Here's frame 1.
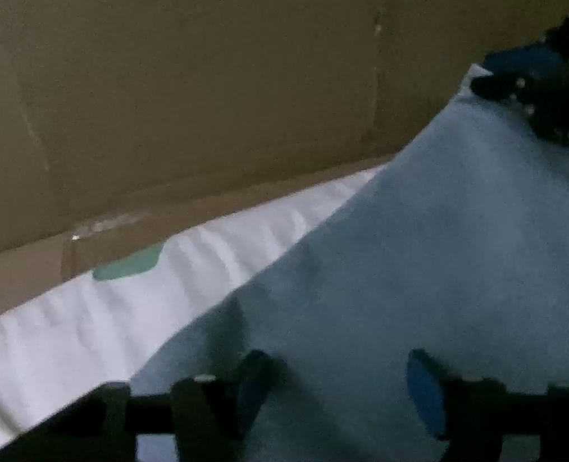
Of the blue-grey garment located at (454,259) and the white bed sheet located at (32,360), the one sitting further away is the blue-grey garment.
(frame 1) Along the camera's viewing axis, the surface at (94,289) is 20.5 cm out.
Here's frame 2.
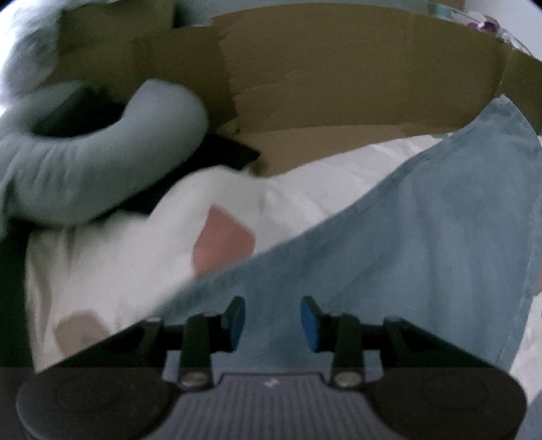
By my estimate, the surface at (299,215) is 23.8 cm from the camera.
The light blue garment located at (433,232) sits 20.3 cm from the camera.
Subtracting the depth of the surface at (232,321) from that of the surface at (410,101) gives 28.3 cm.
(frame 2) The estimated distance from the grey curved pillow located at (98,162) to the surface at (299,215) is 19.3 cm.
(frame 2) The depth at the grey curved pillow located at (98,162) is 20.0 cm.
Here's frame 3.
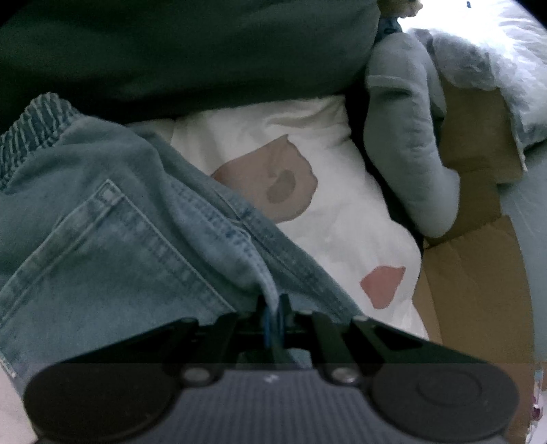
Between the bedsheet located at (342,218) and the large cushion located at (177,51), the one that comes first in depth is the large cushion.
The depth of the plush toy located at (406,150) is 22.6 cm.
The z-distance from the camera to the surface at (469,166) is 31.8 cm.
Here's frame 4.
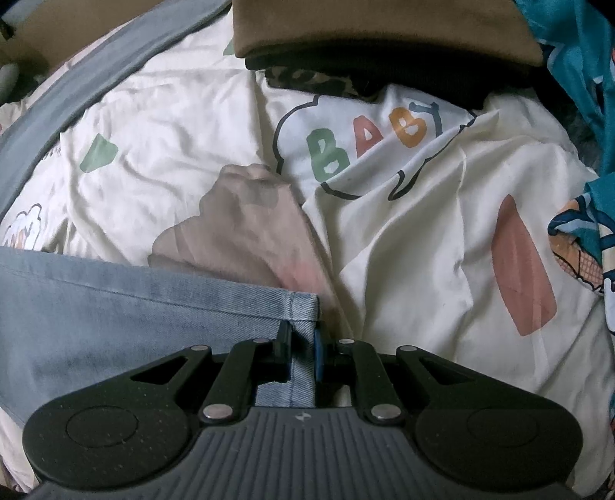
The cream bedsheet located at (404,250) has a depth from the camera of 16.8 cm.
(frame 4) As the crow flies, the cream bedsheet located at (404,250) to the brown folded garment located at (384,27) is 16.1 cm.
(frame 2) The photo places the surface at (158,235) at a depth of 20.3 cm.
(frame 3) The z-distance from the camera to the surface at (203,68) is 16.0 cm.
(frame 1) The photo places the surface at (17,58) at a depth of 18.3 cm.
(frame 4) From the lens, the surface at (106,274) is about 16.1 cm away.
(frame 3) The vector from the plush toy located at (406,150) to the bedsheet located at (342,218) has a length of 10.3 cm.
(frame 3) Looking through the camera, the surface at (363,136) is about 26.3 cm away.
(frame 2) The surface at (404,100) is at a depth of 38.4 cm.
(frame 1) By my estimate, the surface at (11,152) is 21.6 cm from the camera.
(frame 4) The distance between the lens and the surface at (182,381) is 6.5 cm.
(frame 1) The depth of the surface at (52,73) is 19.8 cm.
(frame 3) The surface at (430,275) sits 43.7 cm from the camera.
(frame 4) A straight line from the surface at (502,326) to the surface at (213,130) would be 25.4 cm long.
